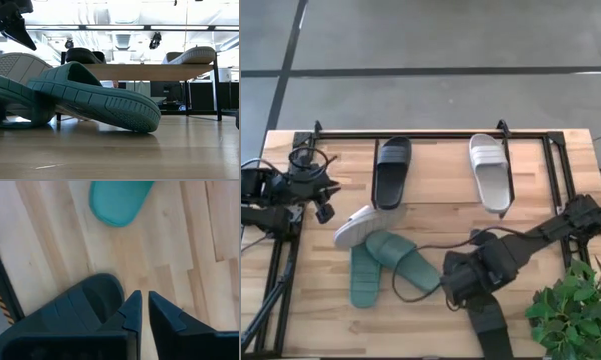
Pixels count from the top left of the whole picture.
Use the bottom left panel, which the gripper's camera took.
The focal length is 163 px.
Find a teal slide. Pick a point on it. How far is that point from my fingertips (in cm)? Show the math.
Where the fingertips would meet: at (148, 297), depth ≈ 10.9 cm
Teal slide: at (119, 201), depth ≈ 24.5 cm
Ahead = object depth - fingertip depth = 24.5 - 10.9 = 13.6 cm
Right of the fingertips ≈ -3.1 cm
Down from the fingertips ≈ -12.4 cm
Straight-line distance = √(ahead² + right² + down²) = √(13.6² + (-3.1)² + (-12.4)²) = 18.7 cm
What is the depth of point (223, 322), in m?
0.327
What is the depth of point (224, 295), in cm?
31.5
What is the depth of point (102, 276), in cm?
26.5
